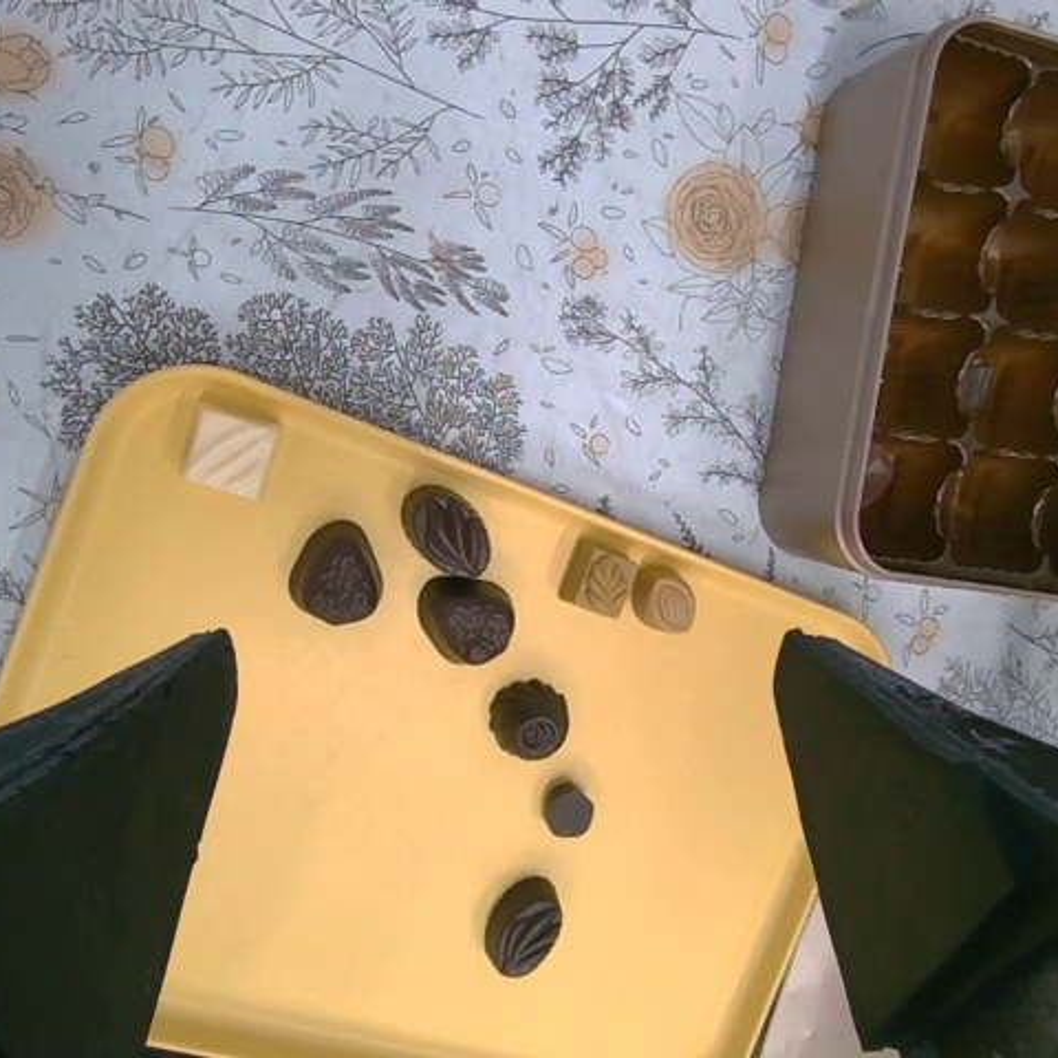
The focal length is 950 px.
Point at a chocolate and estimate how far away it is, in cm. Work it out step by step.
Pixel: (336, 583)
Edges: (316, 531), (349, 622)
Span in the image = √((349 - 316)² + (622 - 531)²) = 97 px
Real span ≈ 3.2 cm
Distance = focal length · real span / span in the image = 950 · 3.2 / 97 = 31.3 cm
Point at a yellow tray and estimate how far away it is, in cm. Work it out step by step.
Pixel: (373, 832)
Edges: (16, 640), (793, 939)
Span in the image = √((793 - 16)² + (939 - 640)²) = 833 px
Real span ≈ 31.0 cm
Distance = focal length · real span / span in the image = 950 · 31.0 / 833 = 35.4 cm
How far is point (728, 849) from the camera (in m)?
0.377
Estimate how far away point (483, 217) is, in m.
0.323
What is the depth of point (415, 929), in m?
0.347
